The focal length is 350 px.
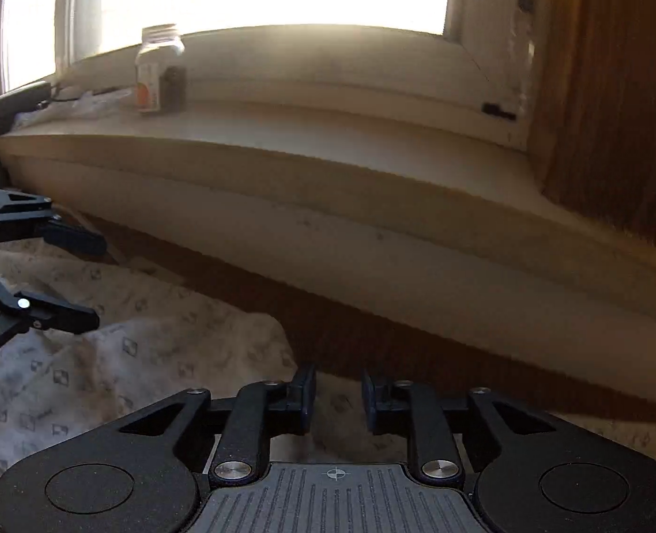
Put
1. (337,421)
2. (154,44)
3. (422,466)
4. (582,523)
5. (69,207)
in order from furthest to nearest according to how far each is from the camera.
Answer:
(69,207)
(154,44)
(337,421)
(422,466)
(582,523)

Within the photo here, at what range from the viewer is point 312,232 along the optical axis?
0.22 metres

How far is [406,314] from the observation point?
0.22 meters

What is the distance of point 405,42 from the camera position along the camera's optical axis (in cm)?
21.2

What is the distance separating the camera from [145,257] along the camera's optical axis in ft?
0.92

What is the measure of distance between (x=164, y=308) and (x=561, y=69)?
0.28 meters

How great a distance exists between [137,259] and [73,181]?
0.15 meters

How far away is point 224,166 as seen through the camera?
0.615 feet

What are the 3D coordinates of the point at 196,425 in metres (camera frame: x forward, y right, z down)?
(0.080, -0.034, 0.040)

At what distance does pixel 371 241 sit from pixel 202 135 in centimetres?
12.0

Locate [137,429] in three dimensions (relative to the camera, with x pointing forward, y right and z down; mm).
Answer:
(74, -49, 40)

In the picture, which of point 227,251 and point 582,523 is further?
point 227,251

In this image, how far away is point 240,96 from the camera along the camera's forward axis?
0.29 metres

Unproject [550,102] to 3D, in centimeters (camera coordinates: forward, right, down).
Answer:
(14.8, 11.8, -9.0)

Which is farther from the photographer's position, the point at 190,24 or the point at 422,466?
the point at 190,24

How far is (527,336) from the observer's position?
0.19 metres

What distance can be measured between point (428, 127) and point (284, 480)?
244mm

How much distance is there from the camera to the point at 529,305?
17.6cm

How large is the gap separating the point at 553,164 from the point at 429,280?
0.10 metres

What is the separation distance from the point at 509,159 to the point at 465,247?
0.09 metres

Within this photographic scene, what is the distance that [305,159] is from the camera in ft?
0.54

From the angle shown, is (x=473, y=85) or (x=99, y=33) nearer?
(x=473, y=85)

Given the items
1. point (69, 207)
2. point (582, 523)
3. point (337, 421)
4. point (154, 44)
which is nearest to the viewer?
point (582, 523)
